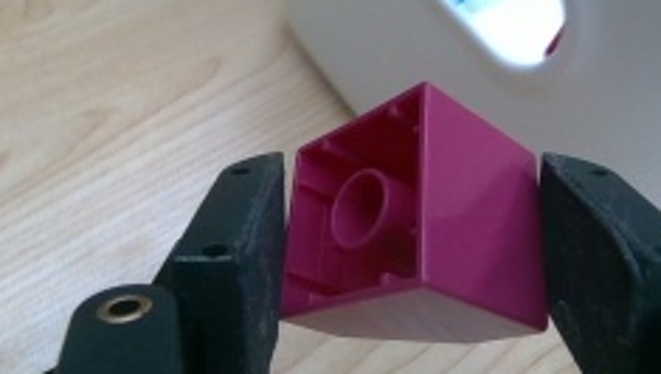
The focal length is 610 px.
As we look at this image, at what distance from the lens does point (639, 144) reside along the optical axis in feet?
0.41

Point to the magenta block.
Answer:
(417, 217)

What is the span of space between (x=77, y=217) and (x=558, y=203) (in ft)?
0.53

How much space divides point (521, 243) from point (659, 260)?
0.080 feet

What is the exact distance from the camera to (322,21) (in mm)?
211

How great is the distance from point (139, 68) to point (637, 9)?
0.18 metres

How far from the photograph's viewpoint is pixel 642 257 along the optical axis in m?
0.07

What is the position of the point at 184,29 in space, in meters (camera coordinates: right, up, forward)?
(-0.059, 0.063, 0.246)

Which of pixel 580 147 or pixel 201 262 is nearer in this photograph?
pixel 201 262

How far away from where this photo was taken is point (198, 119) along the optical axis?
225 millimetres

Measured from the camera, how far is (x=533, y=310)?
88 millimetres

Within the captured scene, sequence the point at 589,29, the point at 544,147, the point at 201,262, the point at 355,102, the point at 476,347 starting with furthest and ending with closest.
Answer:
the point at 355,102
the point at 476,347
the point at 544,147
the point at 589,29
the point at 201,262

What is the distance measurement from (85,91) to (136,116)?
0.070 feet

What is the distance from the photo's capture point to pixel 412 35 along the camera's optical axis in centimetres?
16.7

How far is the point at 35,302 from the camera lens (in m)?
0.18

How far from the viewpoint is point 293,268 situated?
0.09 metres

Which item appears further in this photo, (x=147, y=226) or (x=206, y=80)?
(x=206, y=80)

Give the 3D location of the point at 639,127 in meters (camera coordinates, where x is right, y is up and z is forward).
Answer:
(0.063, 0.012, 0.122)
